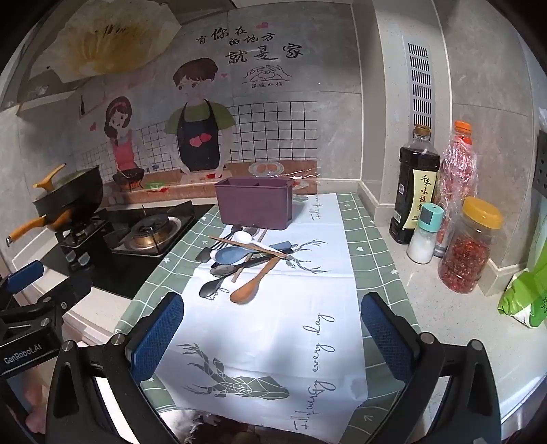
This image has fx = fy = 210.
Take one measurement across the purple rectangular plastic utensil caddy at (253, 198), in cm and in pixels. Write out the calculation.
Actual size ≈ 13.1 cm
Edge pixels: (252, 226), (254, 177)
Apparent size = √((254 - 252)² + (226 - 177)²) = 49 px
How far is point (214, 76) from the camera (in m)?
0.520
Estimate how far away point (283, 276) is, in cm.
37.0
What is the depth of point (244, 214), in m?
0.520
